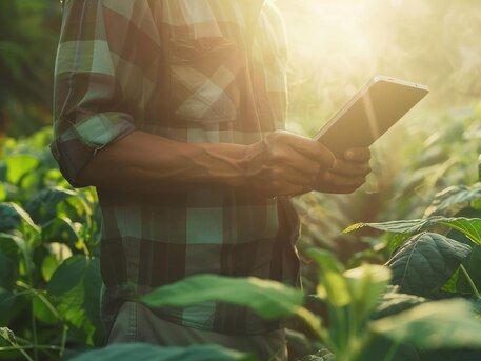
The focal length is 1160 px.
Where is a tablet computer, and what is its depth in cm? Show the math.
Location: (369, 114)
Edge pixels: (324, 144), (417, 83)
Size in the image = sqrt((417 - 324)^2 + (144 - 83)^2) = 111 px
Physical size ≈ 16.6 cm
Distance = focal length * physical size / size in the image = 1160 * 16.6 / 111 = 173.5 cm
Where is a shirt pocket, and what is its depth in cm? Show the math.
Location: (203, 80)
Edge pixels: (199, 38), (207, 125)
Size in the image = sqrt((207 - 199)^2 + (125 - 38)^2) = 87 px
Physical size ≈ 13.0 cm
Distance = focal length * physical size / size in the image = 1160 * 13.0 / 87 = 173.3 cm
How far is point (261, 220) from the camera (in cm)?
180.3
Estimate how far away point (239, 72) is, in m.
1.781
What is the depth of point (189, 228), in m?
1.726
